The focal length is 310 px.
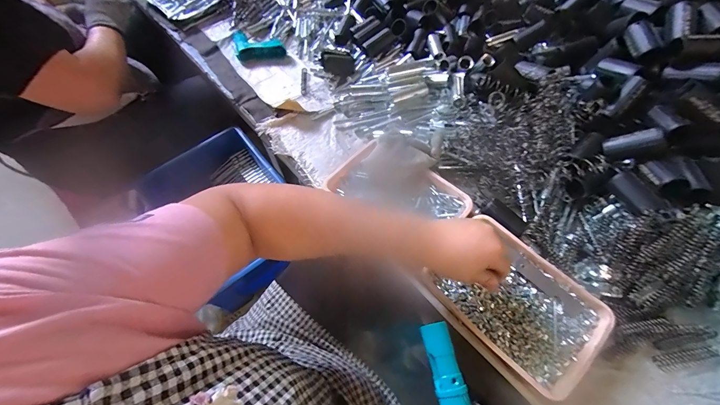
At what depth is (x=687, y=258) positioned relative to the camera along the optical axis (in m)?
0.375

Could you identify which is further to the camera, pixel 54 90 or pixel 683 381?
pixel 54 90

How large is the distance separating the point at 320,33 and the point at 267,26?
14.2 centimetres

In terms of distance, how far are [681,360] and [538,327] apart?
17.4cm

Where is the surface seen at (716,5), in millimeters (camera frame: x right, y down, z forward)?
(525, -291, 451)

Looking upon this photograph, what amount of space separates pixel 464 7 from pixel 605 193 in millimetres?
525

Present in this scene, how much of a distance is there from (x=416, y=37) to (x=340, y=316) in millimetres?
617

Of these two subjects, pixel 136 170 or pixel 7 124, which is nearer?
pixel 7 124

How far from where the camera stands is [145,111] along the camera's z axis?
2.818 ft

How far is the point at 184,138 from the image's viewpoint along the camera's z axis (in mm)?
988

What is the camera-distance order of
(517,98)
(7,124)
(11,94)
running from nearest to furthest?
(517,98), (11,94), (7,124)

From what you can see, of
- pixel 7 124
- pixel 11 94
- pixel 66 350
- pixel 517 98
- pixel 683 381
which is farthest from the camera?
pixel 7 124

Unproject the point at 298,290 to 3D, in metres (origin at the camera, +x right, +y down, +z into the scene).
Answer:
(-0.127, 0.182, 0.630)

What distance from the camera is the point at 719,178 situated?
1.281ft

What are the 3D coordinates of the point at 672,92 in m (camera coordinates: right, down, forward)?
(0.443, -0.157, 0.434)

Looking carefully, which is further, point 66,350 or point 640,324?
point 640,324

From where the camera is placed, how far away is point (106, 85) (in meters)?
0.685

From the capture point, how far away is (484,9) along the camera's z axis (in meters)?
0.707

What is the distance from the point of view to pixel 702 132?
401 mm

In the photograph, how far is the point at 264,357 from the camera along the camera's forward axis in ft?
0.892

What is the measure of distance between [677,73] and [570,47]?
6.35 inches

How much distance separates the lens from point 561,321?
0.374 m

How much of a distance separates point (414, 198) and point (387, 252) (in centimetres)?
15.5
